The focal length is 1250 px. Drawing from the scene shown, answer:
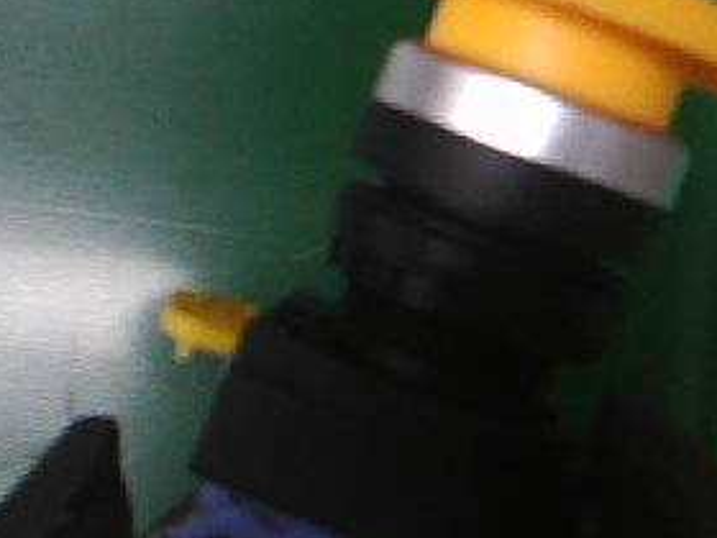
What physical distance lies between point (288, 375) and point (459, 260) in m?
0.02

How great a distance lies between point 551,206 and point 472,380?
0.02m

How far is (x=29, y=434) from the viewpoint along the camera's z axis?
7.68 inches

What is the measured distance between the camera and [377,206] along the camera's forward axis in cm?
10.4

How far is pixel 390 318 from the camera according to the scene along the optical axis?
0.338ft

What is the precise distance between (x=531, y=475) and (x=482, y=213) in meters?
0.02

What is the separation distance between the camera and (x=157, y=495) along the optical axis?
0.651 feet

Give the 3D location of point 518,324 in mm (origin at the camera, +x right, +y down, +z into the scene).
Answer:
(13, 4, 101)

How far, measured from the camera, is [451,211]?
0.10 meters

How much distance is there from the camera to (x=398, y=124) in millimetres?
103

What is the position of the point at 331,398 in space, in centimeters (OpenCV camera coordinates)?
(-0.2, 1.0, 10.0)

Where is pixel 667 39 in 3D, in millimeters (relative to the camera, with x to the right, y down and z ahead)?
(24, -18, 96)

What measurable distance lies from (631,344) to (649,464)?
133 mm

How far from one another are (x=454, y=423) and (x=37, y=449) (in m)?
0.11

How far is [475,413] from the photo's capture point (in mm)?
100

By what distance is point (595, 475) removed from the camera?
0.11 m

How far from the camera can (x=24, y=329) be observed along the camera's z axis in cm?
19.2
